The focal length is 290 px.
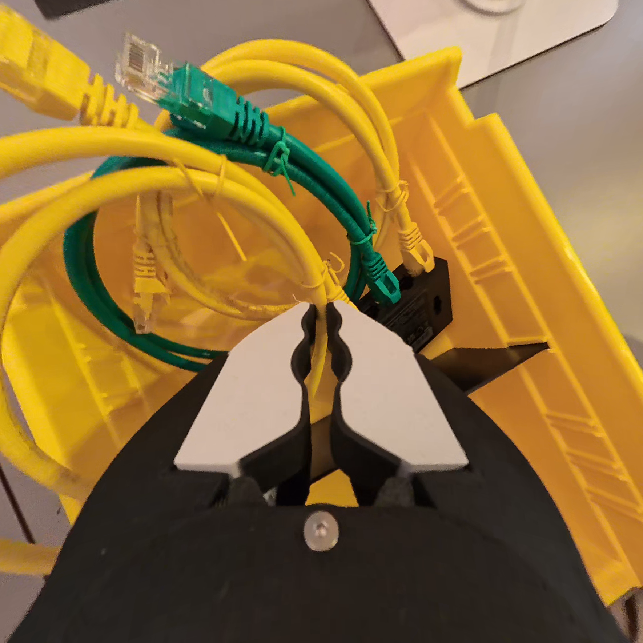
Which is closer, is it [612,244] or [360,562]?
[360,562]

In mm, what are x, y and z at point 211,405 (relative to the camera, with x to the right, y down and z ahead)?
(-29, 22, 76)

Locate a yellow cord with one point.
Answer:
(87, 190)

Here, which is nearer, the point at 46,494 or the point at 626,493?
the point at 626,493

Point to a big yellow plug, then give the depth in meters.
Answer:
(23, 62), 0.067 meters

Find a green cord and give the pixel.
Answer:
(314, 175)

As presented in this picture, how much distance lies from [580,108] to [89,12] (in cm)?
40.9

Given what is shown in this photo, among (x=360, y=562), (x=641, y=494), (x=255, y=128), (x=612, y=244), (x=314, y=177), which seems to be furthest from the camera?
(x=612, y=244)

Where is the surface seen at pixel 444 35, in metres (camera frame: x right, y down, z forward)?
(0.105, -0.241, 0.255)

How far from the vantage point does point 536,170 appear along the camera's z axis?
25.2 cm

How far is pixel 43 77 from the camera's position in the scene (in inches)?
2.74

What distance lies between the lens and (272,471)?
0.07 m

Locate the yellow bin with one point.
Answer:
(522, 281)

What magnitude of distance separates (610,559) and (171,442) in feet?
0.82

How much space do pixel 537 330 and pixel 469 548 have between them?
140mm

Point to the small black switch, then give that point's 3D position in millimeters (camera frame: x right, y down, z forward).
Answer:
(423,304), at (62, -10, 179)

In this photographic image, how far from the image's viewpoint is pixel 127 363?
0.15 meters

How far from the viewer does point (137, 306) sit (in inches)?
4.73

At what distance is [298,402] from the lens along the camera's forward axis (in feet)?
0.25

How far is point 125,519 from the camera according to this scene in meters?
0.05

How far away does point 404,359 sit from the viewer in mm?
91

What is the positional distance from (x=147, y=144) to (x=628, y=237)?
35.6 cm
